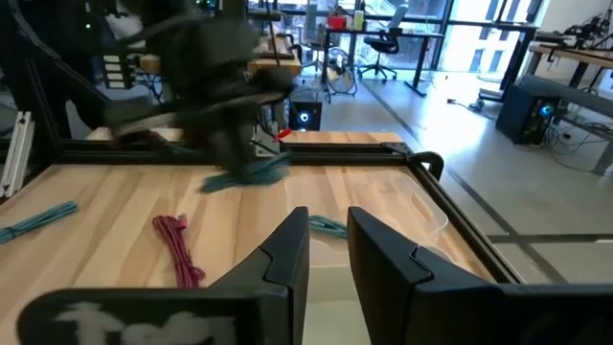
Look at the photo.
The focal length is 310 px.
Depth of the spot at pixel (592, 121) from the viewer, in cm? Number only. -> 299
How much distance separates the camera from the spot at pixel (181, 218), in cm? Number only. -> 47
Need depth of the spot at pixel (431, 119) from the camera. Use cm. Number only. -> 345
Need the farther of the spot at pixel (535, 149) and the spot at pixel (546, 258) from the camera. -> spot at pixel (535, 149)
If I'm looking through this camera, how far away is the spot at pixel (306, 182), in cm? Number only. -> 60
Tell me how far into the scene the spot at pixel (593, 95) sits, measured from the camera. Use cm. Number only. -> 268
